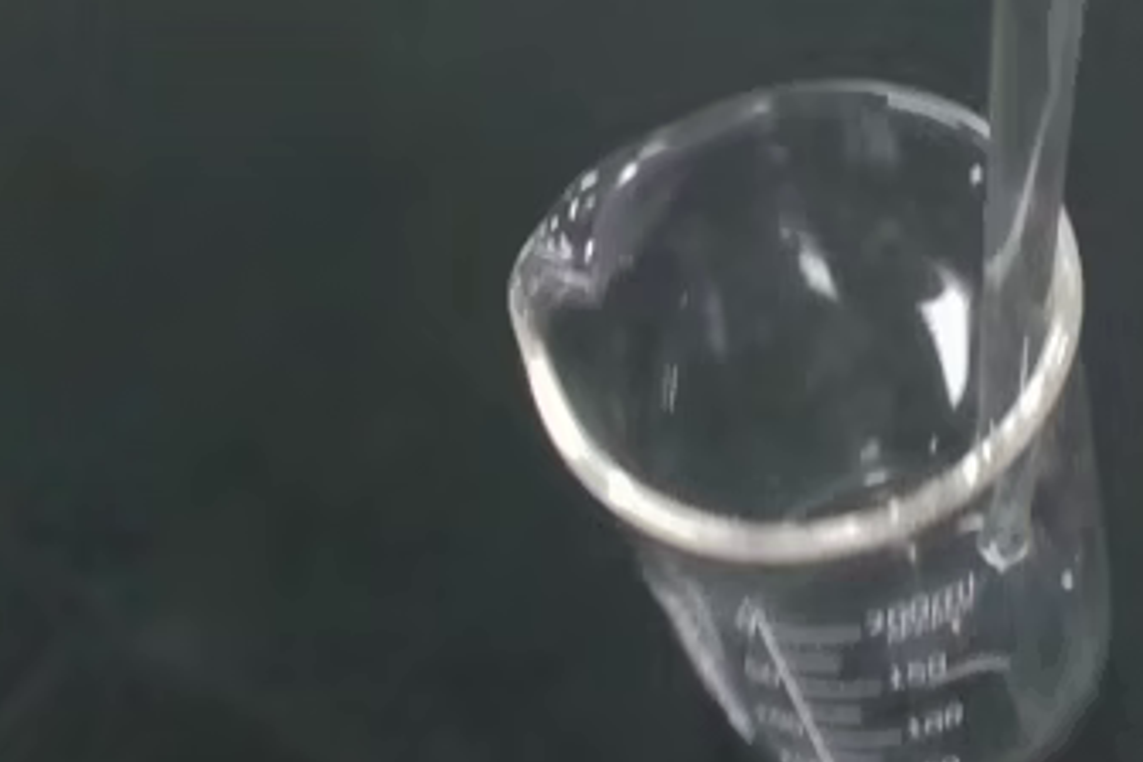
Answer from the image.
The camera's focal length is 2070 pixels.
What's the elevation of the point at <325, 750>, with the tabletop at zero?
Its height is 0.000 m.

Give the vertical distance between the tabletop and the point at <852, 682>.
Its height is 0.055 m.

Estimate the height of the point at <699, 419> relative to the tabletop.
Its height is 0.051 m.

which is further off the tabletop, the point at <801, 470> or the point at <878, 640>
The point at <878, 640> is higher.

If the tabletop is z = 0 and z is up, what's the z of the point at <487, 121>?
It's 0.000 m up.

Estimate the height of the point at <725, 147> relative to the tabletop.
It's 0.092 m up.

